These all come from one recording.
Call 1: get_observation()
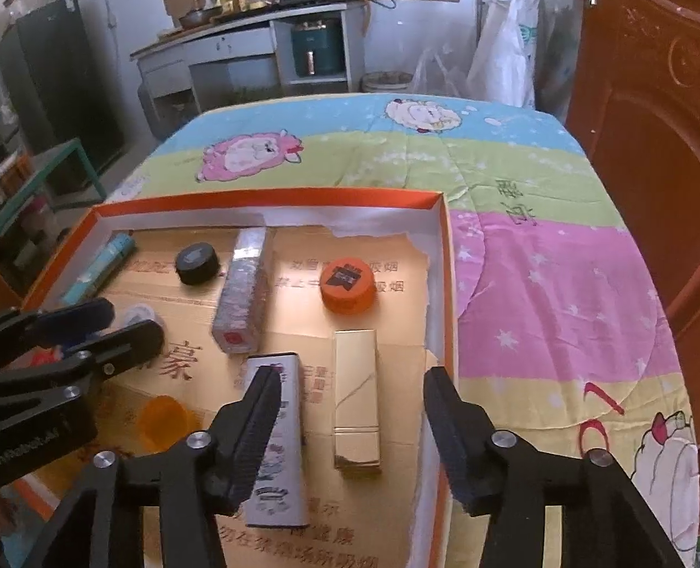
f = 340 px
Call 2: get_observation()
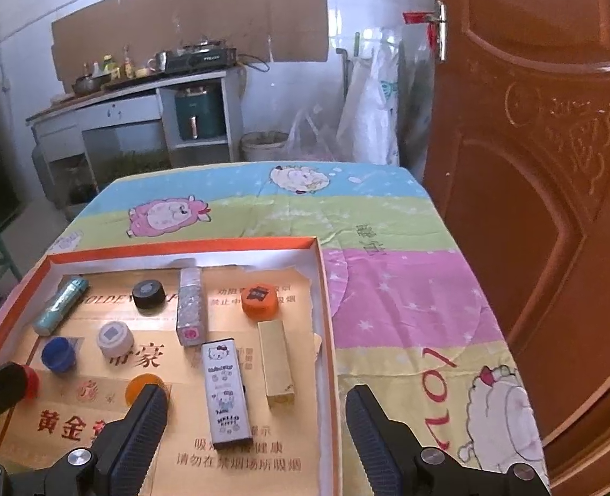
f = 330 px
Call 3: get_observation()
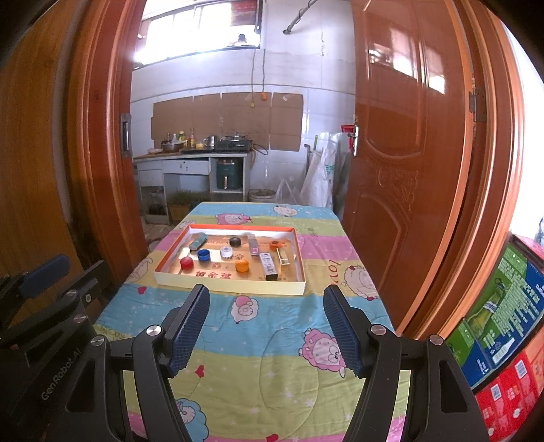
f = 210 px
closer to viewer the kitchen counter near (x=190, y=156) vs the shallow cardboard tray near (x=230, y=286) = the shallow cardboard tray
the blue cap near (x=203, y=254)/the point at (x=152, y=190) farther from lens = the point at (x=152, y=190)
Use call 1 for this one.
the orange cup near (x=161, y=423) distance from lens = 0.134 meters
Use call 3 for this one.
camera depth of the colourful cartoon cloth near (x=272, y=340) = 0.291 meters
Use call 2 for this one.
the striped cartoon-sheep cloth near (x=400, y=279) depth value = 0.312 meters
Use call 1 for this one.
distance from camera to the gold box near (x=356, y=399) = 0.132 meters
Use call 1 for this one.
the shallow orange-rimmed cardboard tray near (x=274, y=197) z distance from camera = 0.212 meters
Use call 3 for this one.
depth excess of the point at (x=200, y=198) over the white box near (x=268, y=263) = 1.613 meters
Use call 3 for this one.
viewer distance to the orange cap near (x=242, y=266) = 0.439 meters
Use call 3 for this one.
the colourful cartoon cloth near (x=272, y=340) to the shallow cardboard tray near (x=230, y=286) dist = 0.132 meters
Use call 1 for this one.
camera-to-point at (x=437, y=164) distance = 0.274 meters
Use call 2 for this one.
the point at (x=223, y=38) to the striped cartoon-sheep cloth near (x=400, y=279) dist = 1.946 meters
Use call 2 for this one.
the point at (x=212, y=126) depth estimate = 1.597 meters
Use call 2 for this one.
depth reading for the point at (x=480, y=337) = 0.254 meters
